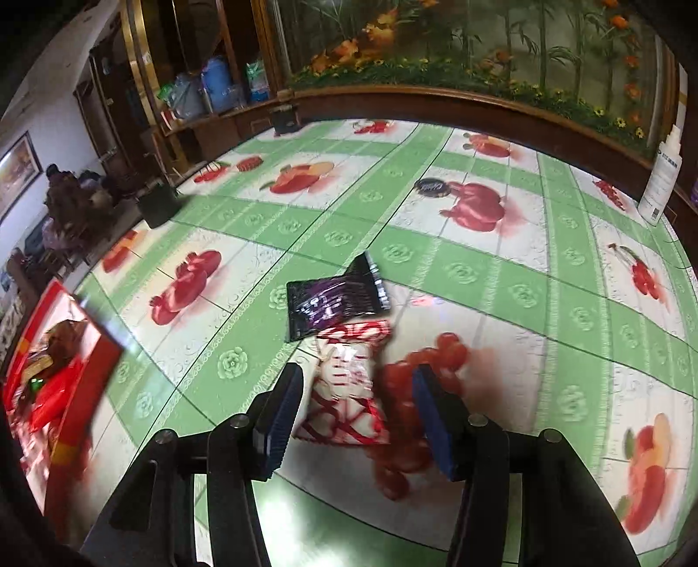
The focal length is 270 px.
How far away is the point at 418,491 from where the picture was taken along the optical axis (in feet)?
0.330

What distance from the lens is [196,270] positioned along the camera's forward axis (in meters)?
0.214

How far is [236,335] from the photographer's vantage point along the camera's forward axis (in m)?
0.166

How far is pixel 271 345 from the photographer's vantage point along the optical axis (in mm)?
160

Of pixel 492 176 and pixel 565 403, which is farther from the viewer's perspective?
pixel 492 176

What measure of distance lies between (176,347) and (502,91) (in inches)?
47.20

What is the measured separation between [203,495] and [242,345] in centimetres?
10.0

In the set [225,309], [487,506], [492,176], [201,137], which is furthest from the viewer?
[201,137]

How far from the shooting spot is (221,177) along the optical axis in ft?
1.140

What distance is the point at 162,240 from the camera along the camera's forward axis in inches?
10.38

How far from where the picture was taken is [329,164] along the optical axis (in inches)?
12.22

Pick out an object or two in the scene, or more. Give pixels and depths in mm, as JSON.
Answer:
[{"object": "red-and-white snack packet", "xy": [349, 387], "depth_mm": 133}, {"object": "black-purple packet", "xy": [331, 301], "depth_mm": 160}]

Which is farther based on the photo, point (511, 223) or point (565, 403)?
point (511, 223)

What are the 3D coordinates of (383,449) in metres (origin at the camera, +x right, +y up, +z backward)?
(0.013, -0.072, -0.116)

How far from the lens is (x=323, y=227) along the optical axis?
22.5 centimetres

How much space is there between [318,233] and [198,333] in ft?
0.415

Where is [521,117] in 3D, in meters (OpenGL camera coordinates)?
(0.605, 0.671, -0.669)

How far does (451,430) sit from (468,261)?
5.68 inches
